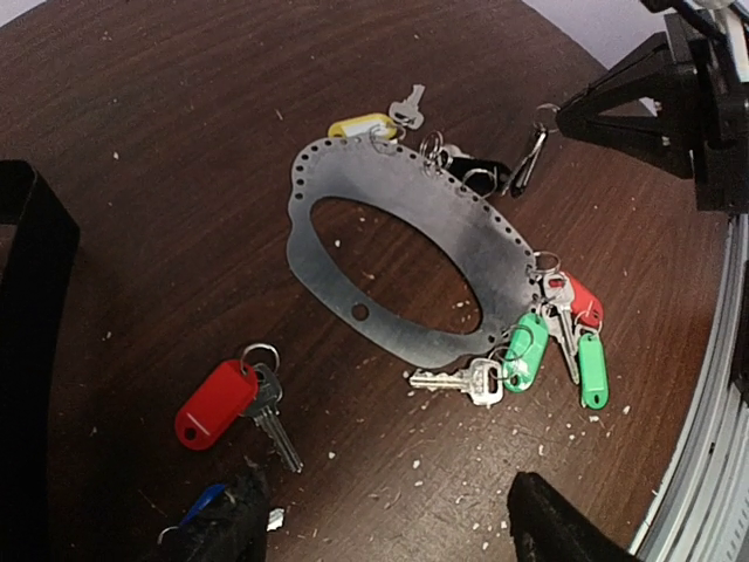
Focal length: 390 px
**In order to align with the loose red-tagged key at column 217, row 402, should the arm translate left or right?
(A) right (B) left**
B

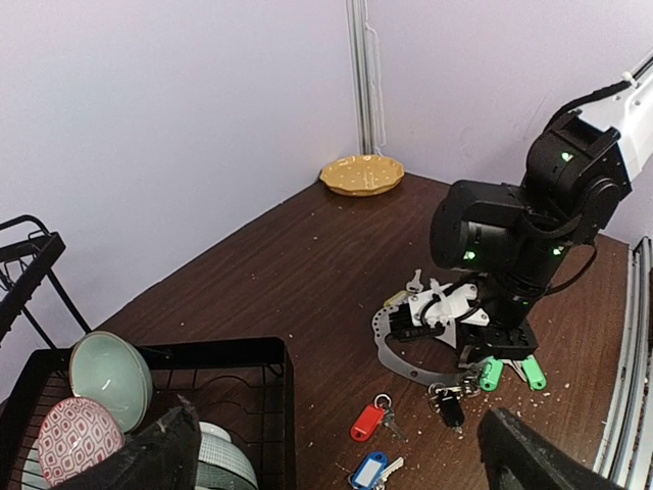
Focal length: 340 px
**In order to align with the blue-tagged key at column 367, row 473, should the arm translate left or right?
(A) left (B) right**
B

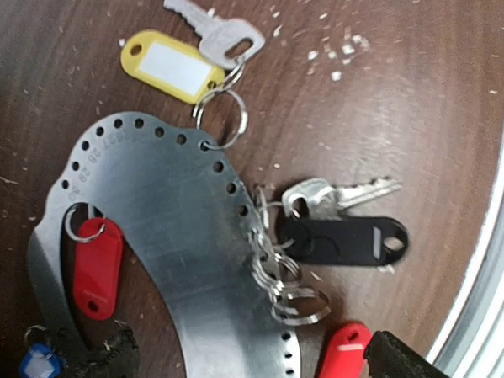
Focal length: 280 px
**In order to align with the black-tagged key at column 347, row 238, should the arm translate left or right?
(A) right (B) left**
A

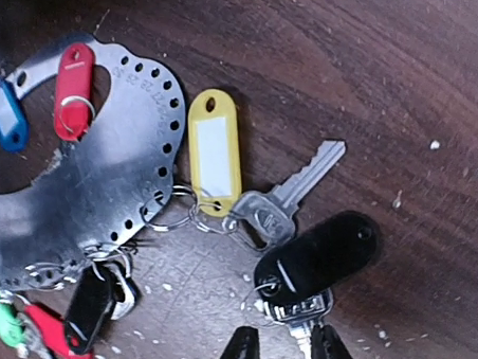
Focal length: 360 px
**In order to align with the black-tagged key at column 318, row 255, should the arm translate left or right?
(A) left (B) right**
B

